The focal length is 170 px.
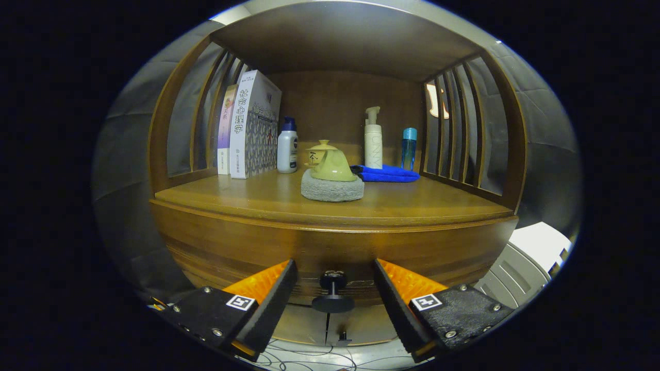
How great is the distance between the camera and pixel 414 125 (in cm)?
43.4

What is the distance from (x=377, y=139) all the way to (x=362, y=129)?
9.8cm

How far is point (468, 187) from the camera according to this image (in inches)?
10.03

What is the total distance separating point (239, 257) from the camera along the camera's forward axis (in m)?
0.141

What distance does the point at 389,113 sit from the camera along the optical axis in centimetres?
42.6

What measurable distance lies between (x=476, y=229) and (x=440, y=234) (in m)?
0.058

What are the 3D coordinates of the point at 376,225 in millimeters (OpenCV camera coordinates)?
(36, 33, 141)

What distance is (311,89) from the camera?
15.91 inches

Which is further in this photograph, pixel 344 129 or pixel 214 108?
pixel 344 129

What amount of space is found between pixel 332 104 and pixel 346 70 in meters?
0.152

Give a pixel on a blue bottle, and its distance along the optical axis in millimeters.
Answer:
[408,148], 364 millimeters

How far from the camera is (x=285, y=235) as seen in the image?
13.5 cm

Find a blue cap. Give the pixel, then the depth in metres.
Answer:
[289,125], 0.320 metres

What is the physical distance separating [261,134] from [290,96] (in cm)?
21.2

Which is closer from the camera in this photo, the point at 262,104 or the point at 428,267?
the point at 428,267

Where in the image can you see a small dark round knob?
(333, 291)

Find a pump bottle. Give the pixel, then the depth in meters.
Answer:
[373, 139], 0.368 meters

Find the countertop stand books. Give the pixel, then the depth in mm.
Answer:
(251, 131), 266 mm

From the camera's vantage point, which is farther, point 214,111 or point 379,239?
point 214,111

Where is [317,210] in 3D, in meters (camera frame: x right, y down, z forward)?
(-0.016, 0.019, 0.153)

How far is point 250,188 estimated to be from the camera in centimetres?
20.9

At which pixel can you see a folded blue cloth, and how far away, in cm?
[386, 173], 30.8 cm

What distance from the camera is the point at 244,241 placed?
137mm
